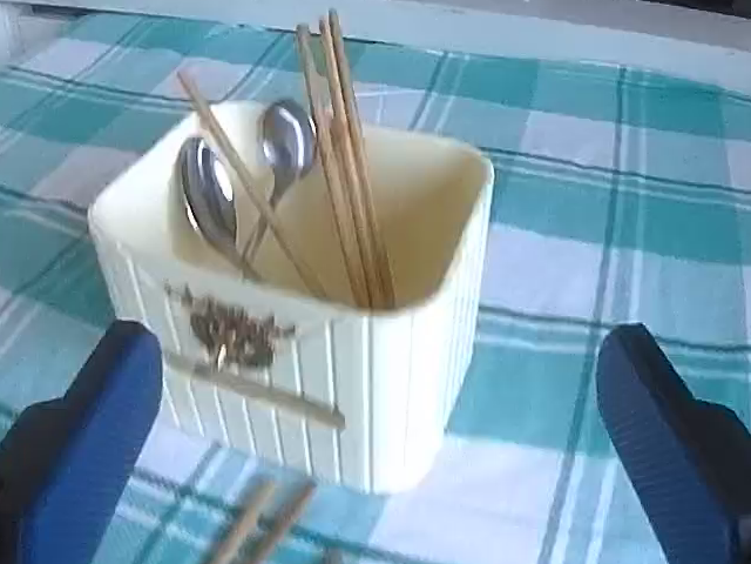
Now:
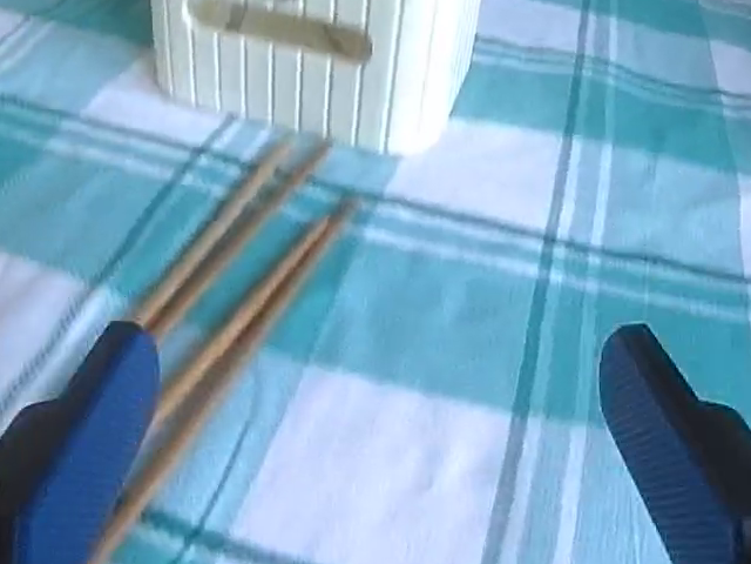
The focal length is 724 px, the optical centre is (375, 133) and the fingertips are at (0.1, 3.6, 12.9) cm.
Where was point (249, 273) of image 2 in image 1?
out of view
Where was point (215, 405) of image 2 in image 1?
out of view
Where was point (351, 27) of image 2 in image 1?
[320, 402]
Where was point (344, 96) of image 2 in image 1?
[324, 448]
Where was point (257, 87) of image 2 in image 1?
[237, 425]
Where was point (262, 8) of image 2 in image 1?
[227, 372]
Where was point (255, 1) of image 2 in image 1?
[219, 364]
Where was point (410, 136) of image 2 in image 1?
[397, 474]
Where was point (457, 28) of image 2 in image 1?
[440, 381]
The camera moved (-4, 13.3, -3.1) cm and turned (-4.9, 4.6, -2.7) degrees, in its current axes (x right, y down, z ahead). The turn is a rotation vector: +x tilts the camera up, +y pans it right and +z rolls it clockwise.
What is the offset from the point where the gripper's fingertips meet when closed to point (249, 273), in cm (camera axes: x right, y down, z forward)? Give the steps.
Same point in image 1: out of view, so can't triangulate
Depth by eye ≈ 28.8 cm
Right of the camera ≈ -5.2 cm
Down from the camera ≈ 5.7 cm
From the fingertips = (right, down, depth) - fingertips = (-5.2, 5.7, 28.8) - (0.1, 3.6, 12.9) = (-5.3, 2.1, 15.9) cm
Between the fingers? no
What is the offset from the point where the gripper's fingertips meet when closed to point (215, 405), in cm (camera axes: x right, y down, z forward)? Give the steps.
Same point in image 1: out of view, so can't triangulate
Depth by eye ≈ 23.5 cm
Right of the camera ≈ -5.6 cm
Down from the camera ≈ 9.5 cm
From the fingertips = (right, down, depth) - fingertips = (-5.6, 9.5, 23.5) - (0.1, 3.6, 12.9) = (-5.7, 5.9, 10.6) cm
Between the fingers? no
